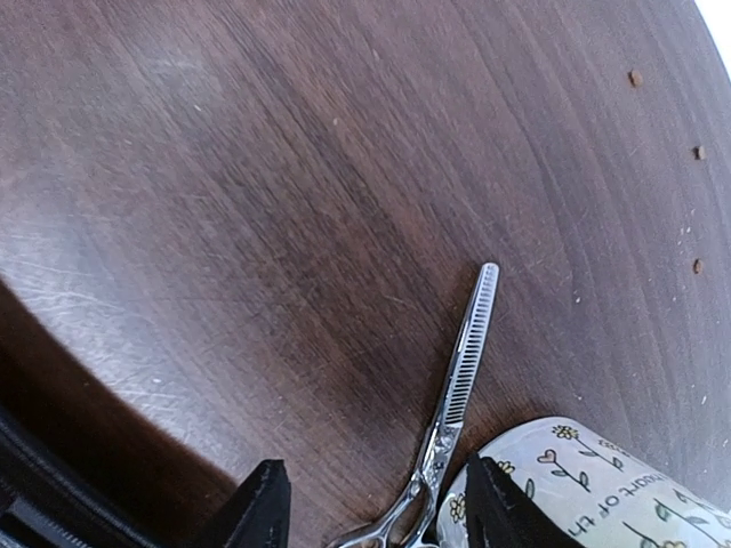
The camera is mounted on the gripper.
[request] From the fingertips, how would one move along the gripper's axes to arrive at the white patterned mug?
[reply] right 0.071 m, down 0.013 m, back 0.010 m
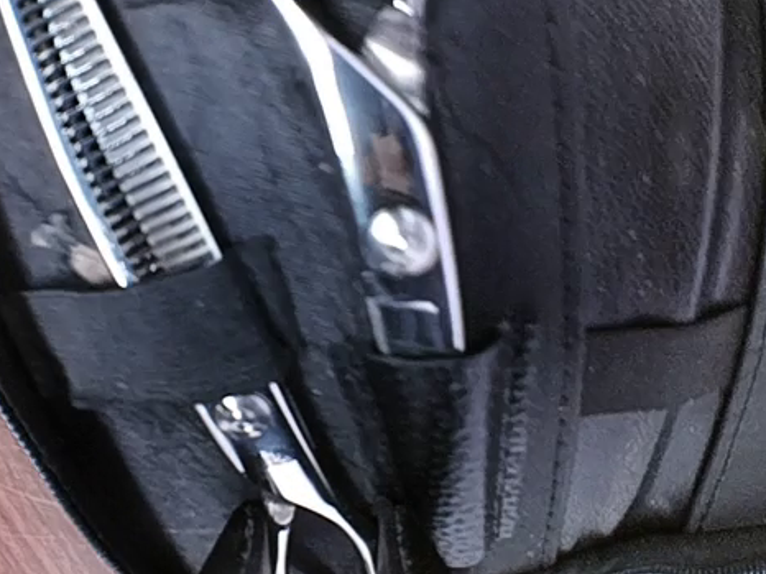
[request] From the fingertips, how would one move along the gripper's axes to arrive at the black case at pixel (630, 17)?
[reply] right 0.037 m, up 0.088 m, forward 0.000 m
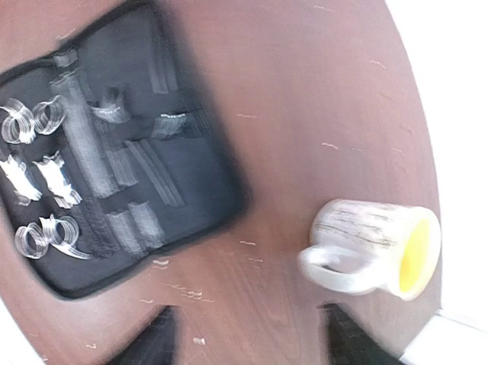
[request] From the fingertips, how would one move along the gripper's axes to arrive at the black case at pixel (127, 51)?
[reply] left 0.108 m, up 0.115 m, forward 0.158 m
